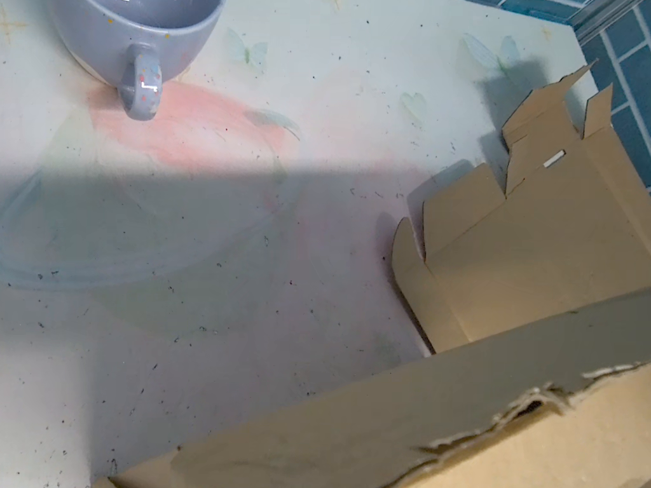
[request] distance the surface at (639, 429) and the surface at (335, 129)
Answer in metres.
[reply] Roughly 0.306 m
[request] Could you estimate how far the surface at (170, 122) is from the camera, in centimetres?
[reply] Roughly 32.9 cm
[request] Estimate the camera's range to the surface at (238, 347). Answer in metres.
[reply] Roughly 0.296 m
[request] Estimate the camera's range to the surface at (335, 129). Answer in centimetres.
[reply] Roughly 43.5 cm
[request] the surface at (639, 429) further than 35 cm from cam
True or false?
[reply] False
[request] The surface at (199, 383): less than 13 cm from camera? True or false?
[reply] False
